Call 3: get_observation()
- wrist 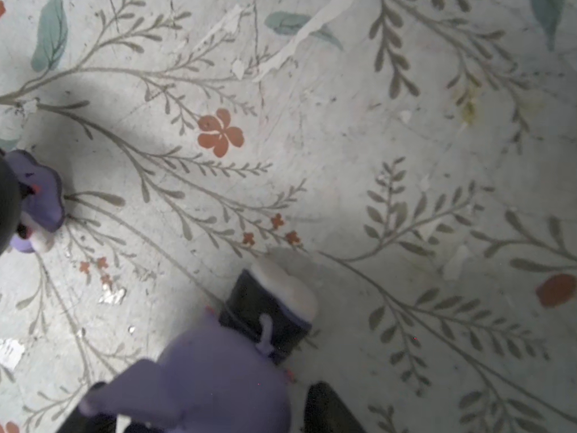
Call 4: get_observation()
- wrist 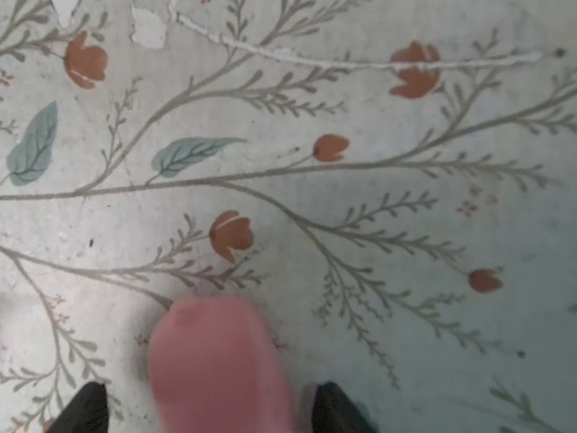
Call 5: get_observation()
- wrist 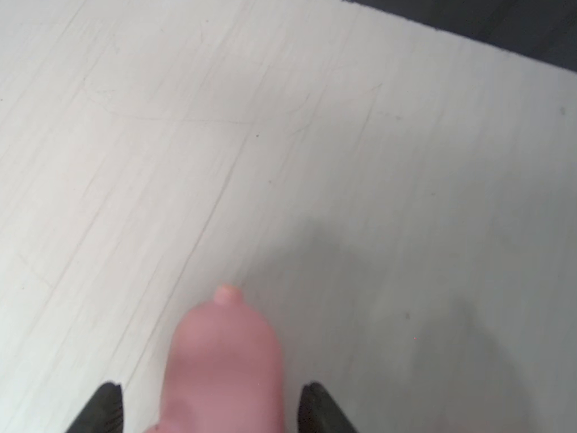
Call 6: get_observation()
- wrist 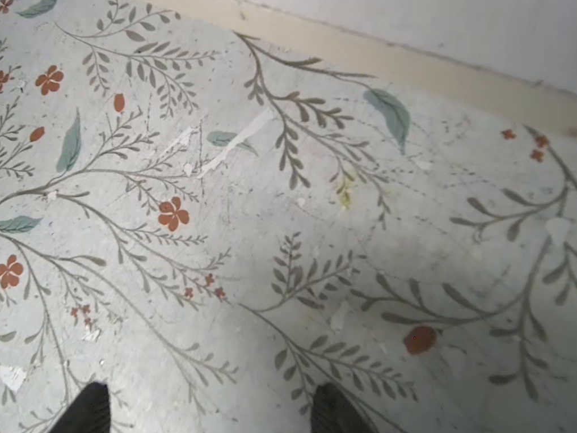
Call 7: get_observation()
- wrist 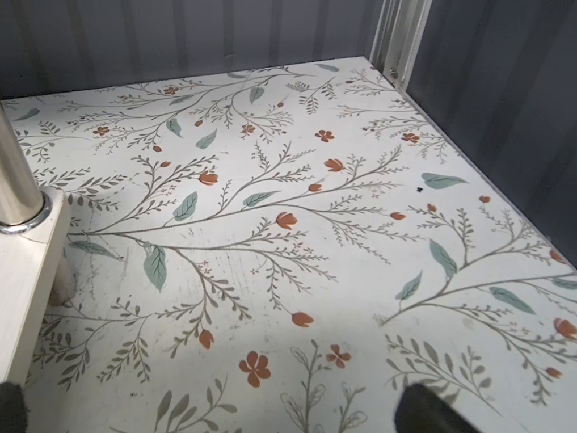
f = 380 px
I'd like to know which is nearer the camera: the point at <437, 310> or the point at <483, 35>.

The point at <437, 310>.

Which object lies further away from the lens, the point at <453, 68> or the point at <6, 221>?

The point at <453, 68>.

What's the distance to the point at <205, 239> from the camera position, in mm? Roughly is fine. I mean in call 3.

About 118mm.

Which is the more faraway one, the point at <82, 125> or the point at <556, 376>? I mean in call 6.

The point at <82, 125>.

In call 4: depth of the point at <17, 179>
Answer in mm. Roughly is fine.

About 93mm.

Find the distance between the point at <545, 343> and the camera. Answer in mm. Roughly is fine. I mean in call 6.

About 141mm.

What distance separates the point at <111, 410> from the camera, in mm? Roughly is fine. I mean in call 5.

About 82mm.

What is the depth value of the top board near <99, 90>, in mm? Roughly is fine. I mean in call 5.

About 131mm.

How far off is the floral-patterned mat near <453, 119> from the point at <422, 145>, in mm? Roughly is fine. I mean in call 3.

About 11mm.

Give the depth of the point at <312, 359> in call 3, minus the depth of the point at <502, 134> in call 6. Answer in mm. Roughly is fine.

-32mm.

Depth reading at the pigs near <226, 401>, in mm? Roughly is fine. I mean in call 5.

About 89mm.

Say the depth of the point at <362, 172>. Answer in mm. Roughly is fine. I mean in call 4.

About 98mm.

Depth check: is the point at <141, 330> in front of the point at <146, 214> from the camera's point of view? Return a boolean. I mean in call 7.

True

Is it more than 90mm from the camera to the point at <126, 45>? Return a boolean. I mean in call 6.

True

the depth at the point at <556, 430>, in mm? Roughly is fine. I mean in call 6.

About 137mm.

